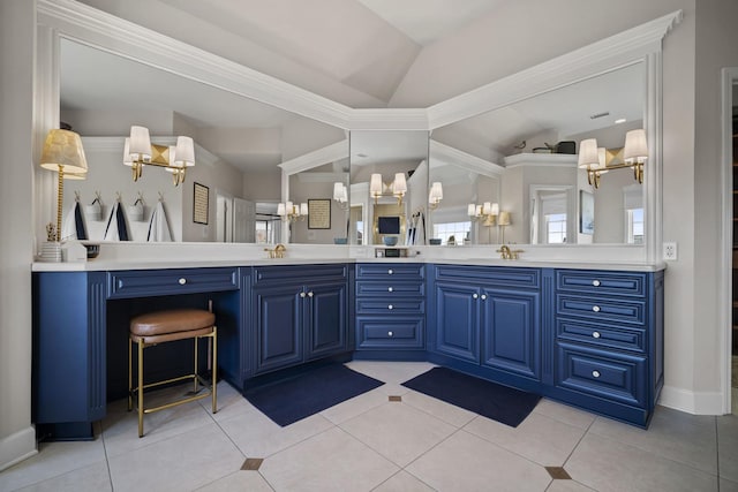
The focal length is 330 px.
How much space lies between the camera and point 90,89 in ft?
6.68

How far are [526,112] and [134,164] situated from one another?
9.84 feet

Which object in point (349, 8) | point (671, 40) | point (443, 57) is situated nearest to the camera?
point (671, 40)

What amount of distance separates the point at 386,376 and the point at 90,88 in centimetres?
284

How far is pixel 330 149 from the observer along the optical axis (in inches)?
130

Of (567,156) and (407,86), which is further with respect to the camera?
(407,86)

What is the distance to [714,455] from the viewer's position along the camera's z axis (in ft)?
5.32

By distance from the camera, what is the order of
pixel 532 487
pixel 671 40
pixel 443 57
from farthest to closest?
pixel 443 57
pixel 671 40
pixel 532 487

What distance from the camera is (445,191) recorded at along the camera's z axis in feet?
10.8

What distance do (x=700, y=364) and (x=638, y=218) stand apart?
988 mm

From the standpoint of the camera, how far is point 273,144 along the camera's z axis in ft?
9.46

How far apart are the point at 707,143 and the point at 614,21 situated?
110 cm

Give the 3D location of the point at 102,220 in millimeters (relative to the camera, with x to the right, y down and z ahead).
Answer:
(-1674, -159, 2061)

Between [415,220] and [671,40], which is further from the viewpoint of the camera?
[415,220]

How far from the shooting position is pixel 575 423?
1.95 m

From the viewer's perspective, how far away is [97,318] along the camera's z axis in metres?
1.70

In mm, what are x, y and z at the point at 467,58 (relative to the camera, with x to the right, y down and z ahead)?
(977, -1863, 3256)

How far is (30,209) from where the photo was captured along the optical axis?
65.0 inches

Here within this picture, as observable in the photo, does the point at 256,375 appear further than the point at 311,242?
No

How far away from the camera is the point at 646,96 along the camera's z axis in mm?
2201

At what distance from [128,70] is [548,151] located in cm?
312

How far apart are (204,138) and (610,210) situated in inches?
119

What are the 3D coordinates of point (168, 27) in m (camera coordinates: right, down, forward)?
(-1.45, -1.59, 2.39)
